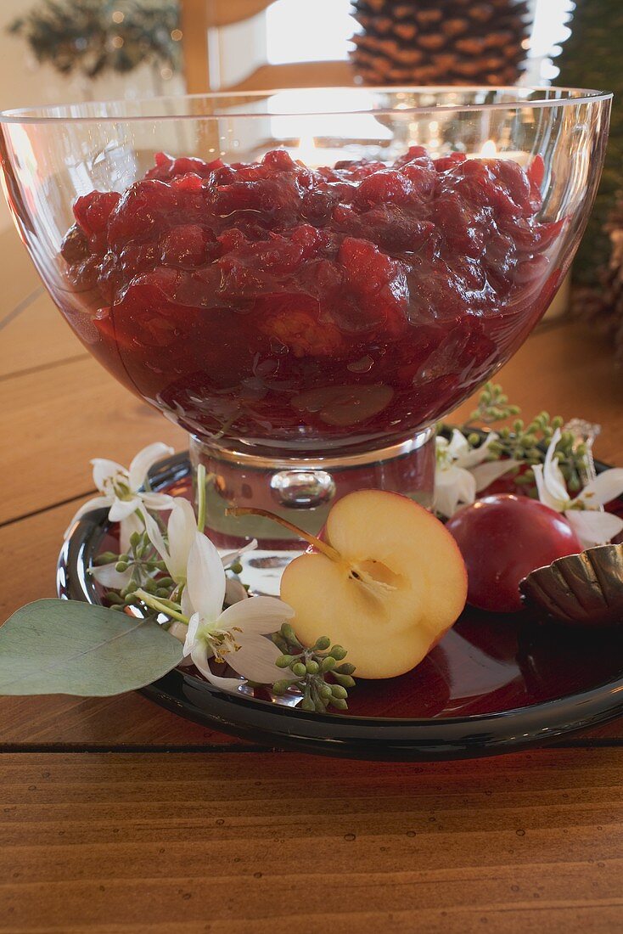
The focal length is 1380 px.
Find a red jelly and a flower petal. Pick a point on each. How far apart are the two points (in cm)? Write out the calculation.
Red jelly: at (312, 292), depth ≈ 40.7 cm
Flower petal: at (205, 578), depth ≈ 40.5 cm
Difference across the image ≈ 9.0 cm
Depth difference = 40.7 - 40.5 = 0.2 cm
Total distance = sqrt(difference across the image^2 + depth difference^2) = sqrt(9.0^2 + 0.2^2) = 9.0 cm
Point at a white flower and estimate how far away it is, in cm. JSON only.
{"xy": [229, 623], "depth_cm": 40.5}
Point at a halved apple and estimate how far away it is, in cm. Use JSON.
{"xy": [378, 582], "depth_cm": 41.4}
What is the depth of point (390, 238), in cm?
41.7
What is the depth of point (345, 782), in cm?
38.6
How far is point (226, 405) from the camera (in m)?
0.448
